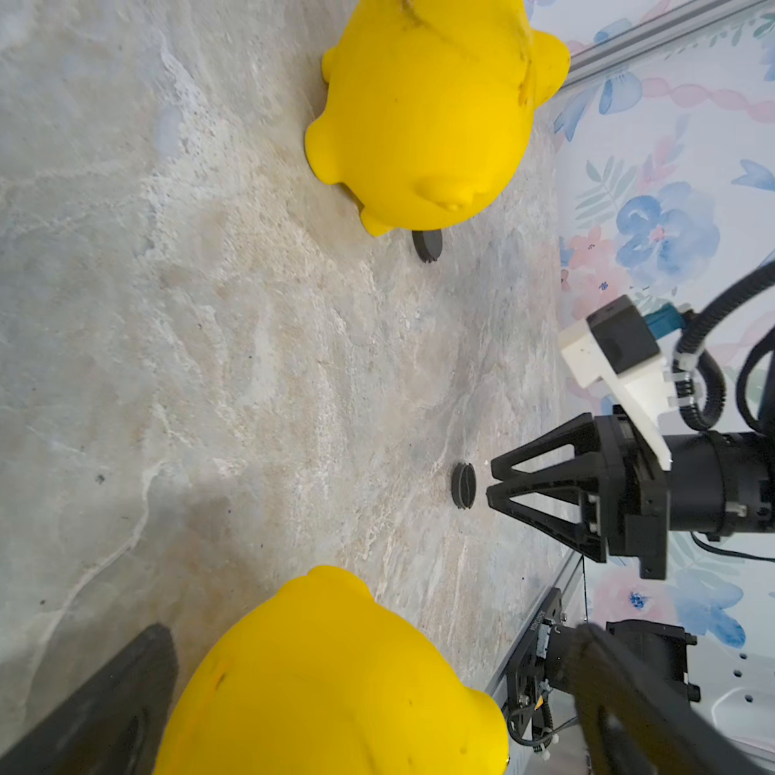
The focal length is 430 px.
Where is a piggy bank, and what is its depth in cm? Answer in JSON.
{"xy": [442, 73], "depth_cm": 17.5}
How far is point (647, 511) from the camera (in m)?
0.24
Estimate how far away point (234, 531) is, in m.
0.17
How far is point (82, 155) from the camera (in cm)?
13.5
